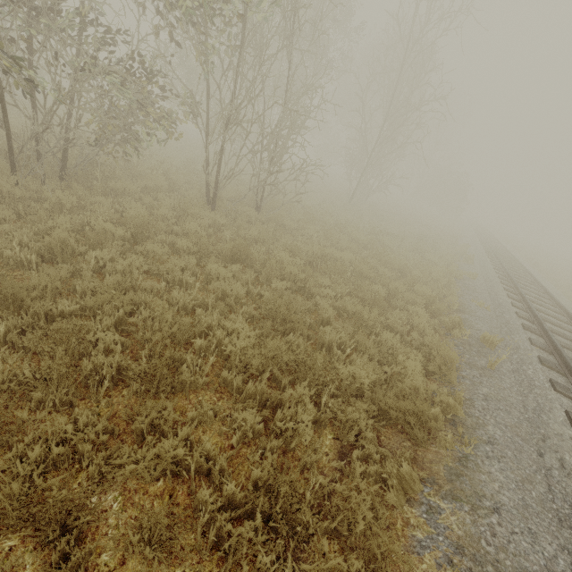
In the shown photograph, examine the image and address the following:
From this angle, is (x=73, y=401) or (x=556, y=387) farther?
(x=556, y=387)

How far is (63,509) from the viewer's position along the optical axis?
2.18 metres

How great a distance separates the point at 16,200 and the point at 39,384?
486cm

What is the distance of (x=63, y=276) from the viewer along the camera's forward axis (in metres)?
3.97

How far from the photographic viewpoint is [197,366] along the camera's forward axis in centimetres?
392

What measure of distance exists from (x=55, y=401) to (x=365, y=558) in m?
3.15

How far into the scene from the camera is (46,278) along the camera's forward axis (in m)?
3.73

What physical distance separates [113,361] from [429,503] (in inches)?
149

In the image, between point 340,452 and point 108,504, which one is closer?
point 108,504

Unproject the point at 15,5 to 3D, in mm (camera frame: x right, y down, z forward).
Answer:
(-4834, -5009, 5113)

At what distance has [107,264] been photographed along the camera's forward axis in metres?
5.02

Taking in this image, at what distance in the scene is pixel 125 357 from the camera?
3.63m

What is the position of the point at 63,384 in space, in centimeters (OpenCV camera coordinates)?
(-224, 99, 288)

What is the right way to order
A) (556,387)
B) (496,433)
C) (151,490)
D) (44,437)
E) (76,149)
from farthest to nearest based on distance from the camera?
(76,149), (556,387), (496,433), (151,490), (44,437)

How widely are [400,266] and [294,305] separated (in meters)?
5.97

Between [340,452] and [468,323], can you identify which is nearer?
[340,452]

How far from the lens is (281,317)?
4945 millimetres

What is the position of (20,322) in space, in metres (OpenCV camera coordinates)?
(-3.18, 0.43, 3.42)

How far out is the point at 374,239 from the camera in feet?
39.7

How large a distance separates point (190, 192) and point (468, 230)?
31.2 meters

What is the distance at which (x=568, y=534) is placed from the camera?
290 cm

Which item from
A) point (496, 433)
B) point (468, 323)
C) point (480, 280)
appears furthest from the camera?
point (480, 280)

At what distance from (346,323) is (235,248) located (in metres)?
3.12
